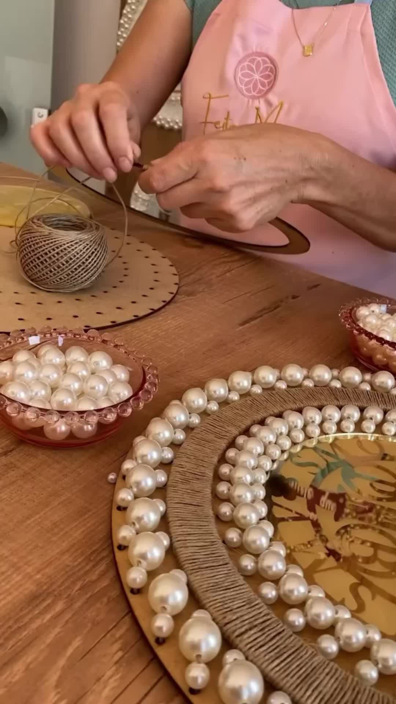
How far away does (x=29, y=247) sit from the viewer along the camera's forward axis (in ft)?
1.72

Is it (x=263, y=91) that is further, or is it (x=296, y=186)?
(x=263, y=91)

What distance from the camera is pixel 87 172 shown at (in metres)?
0.58

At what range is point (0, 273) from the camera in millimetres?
567

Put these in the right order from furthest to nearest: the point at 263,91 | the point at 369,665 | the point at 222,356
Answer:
the point at 263,91 > the point at 222,356 > the point at 369,665

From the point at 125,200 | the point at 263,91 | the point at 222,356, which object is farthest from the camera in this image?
the point at 125,200

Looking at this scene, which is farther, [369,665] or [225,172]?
[225,172]

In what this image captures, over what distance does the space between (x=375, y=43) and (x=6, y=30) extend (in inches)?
40.3

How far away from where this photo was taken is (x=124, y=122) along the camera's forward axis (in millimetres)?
555

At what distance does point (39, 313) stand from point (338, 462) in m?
0.27

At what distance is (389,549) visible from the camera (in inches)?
12.6

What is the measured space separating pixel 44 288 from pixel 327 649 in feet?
1.27

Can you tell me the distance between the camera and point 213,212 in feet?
1.76

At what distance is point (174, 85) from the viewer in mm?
856

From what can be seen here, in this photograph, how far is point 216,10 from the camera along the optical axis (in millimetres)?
752

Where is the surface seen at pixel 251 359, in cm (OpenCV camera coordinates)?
(4, 1, 49)

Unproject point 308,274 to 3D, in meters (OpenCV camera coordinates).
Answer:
(0.12, -0.08, 0.68)

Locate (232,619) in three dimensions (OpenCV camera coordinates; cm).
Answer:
(1, 11, 26)

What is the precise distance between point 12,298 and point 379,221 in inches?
15.1

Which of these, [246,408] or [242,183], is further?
[242,183]

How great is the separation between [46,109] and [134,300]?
1.12 meters

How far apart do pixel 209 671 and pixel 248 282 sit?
17.6 inches

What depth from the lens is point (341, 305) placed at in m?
0.61
